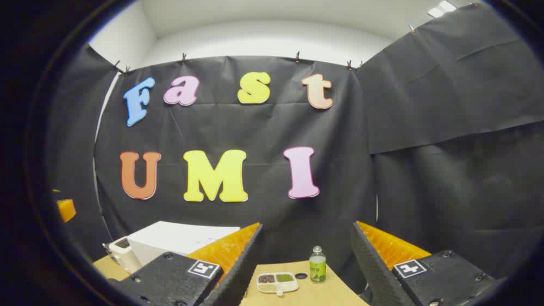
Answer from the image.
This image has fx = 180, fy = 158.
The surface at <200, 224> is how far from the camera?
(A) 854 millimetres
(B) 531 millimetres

(A) 854 millimetres

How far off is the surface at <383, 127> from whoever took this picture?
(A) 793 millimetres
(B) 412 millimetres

(A) 793 millimetres

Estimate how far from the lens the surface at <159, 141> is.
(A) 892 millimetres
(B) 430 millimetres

(A) 892 millimetres

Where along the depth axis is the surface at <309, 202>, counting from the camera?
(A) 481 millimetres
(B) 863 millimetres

(B) 863 millimetres

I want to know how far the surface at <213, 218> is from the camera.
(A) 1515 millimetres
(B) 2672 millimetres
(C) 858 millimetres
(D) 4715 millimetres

(C) 858 millimetres

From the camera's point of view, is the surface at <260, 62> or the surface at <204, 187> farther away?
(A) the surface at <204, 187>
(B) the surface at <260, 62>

(B) the surface at <260, 62>

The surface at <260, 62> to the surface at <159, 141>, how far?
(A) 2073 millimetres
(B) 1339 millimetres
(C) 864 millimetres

(C) 864 millimetres

